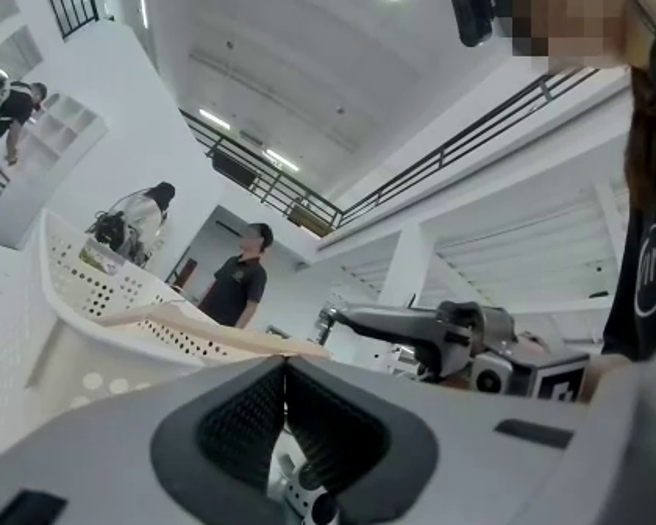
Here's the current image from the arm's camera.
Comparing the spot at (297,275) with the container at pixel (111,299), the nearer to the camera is the container at pixel (111,299).
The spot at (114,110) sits 1.72 m from the camera.
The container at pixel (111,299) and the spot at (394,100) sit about 5.36 m from each other.
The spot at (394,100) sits 4.16 m from the camera.
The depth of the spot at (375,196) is 3.99 m.
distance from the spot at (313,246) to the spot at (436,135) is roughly 2.92 m
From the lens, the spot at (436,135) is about 3.67 m away.
